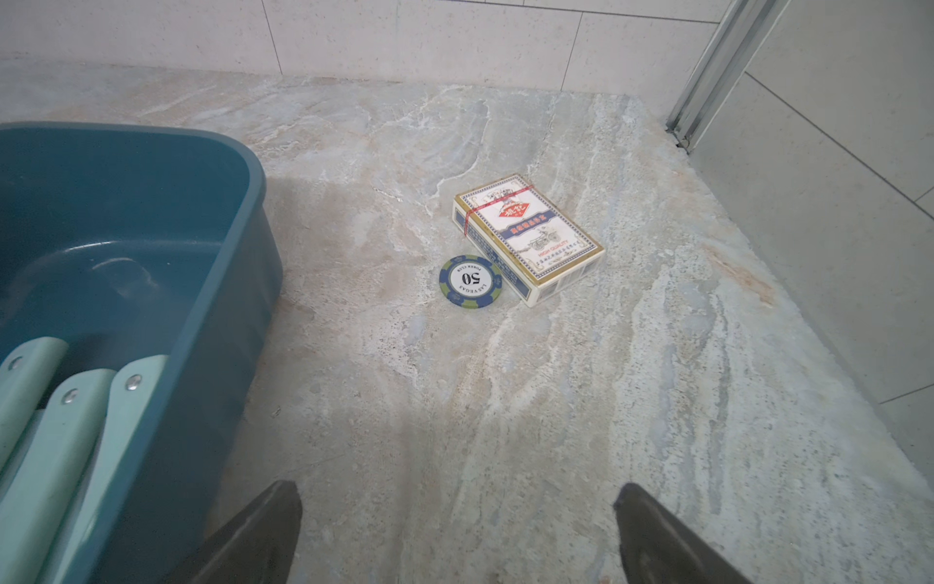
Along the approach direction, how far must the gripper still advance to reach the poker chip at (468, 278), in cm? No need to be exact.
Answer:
~13 cm
